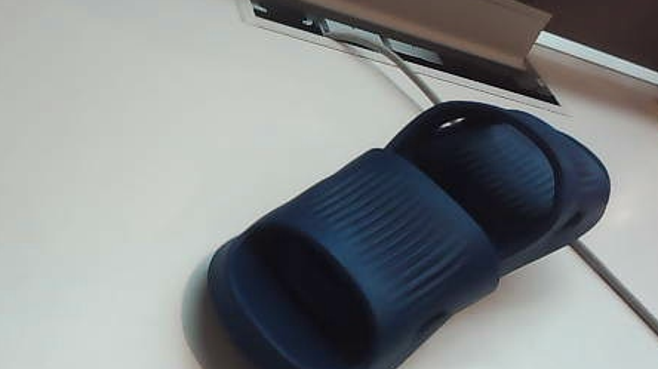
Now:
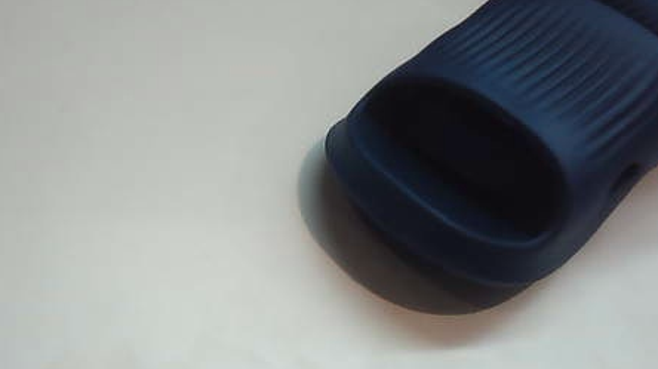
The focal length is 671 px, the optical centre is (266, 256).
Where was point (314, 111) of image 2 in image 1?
[209, 227]
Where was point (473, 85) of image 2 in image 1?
[324, 242]
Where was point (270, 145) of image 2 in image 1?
[166, 258]
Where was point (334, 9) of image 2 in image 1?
[244, 127]
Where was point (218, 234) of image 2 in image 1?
[110, 338]
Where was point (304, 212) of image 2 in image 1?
[184, 321]
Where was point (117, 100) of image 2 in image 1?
[43, 207]
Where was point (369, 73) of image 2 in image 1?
[263, 192]
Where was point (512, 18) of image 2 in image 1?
[366, 184]
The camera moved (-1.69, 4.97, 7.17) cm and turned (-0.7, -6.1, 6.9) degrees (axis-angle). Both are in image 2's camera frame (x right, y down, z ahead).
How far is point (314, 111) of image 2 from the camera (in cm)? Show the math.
In image 1: (209, 227)
Lens distortion: small
With the camera's turn undone = (209, 227) rotated by (0.7, 6.1, -6.9) degrees = (277, 222)
Disparity in y = 222 - 111 = 111 px
Pixels from centre = 222 - 256 = -34 px
Depth = (focal length * move down - pixels from centre * move ahead) / disparity = (671 * 4.97 - (-34) * 7.17) / 111 = (3334.87 - (-243.78)) / 111 = 3578.65 / 111 = 32.2 cm
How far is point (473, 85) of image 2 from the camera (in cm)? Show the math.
In image 1: (324, 242)
Lens distortion: small
With the camera's turn undone = (324, 242) rotated by (0.7, 6.1, -6.9) degrees = (394, 222)
Disparity in y = 222 - 85 = 137 px
Pixels from centre = 222 - 256 = -34 px
Depth = (focal length * move down - pixels from centre * move ahead) / disparity = (671 * 4.97 - (-34) * 7.17) / 137 = (3334.87 - (-243.78)) / 137 = 3578.65 / 137 = 26.1 cm
